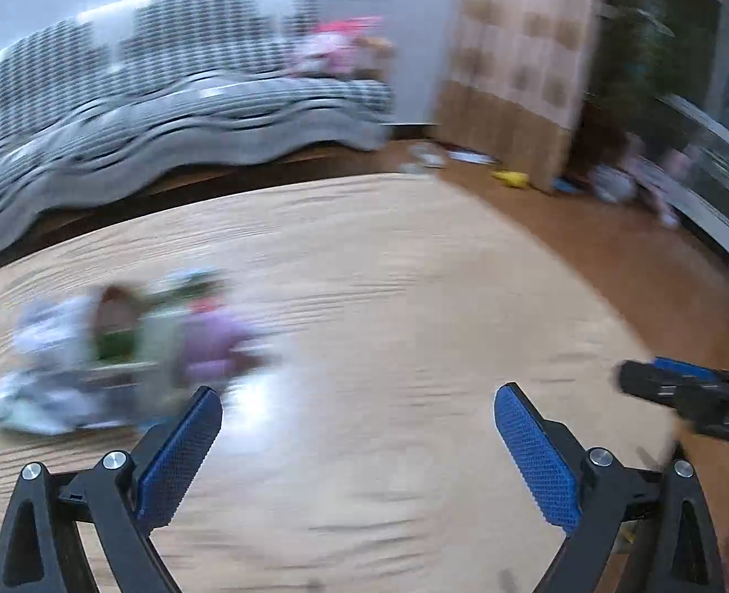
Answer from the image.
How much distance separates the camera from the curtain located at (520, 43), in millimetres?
Around 1381 mm.
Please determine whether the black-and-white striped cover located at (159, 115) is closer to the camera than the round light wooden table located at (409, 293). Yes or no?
no
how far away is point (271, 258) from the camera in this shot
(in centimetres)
The camera is 33.2 cm from point (271, 258).
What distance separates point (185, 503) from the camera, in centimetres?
The camera is 15.7 cm from point (185, 503).
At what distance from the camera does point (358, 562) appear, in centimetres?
About 14.8 cm.
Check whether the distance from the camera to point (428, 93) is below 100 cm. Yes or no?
no
